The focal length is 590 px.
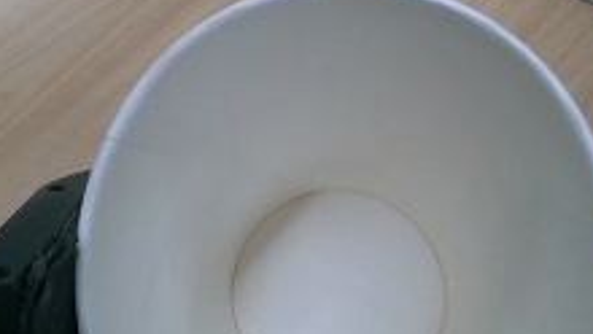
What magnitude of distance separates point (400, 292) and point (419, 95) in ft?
0.17

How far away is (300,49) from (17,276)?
53mm

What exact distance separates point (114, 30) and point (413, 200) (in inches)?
6.13

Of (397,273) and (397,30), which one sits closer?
(397,30)

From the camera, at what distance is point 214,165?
0.343 ft

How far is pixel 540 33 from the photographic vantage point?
0.26m

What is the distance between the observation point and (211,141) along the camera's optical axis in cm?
9.8

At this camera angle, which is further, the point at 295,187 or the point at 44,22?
the point at 44,22

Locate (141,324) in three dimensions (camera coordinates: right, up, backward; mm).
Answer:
(-24, -24, -88)

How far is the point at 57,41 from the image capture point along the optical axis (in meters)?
0.23

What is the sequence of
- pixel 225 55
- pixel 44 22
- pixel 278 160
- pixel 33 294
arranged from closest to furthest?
pixel 33 294 < pixel 225 55 < pixel 278 160 < pixel 44 22

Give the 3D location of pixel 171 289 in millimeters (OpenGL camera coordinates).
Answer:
(-22, -21, -99)

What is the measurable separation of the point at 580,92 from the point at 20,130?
224 millimetres

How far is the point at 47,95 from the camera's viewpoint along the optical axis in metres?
0.22

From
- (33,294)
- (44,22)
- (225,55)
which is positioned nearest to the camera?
(33,294)

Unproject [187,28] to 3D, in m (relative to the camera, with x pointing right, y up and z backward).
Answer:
(-0.044, 0.056, -0.238)

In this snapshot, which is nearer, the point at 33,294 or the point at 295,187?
the point at 33,294

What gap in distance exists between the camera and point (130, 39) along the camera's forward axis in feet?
0.76

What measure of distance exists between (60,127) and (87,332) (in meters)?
0.15

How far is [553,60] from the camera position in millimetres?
257

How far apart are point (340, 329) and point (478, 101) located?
6.2 cm

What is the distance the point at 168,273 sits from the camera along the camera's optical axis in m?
0.10

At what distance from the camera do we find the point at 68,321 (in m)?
0.08
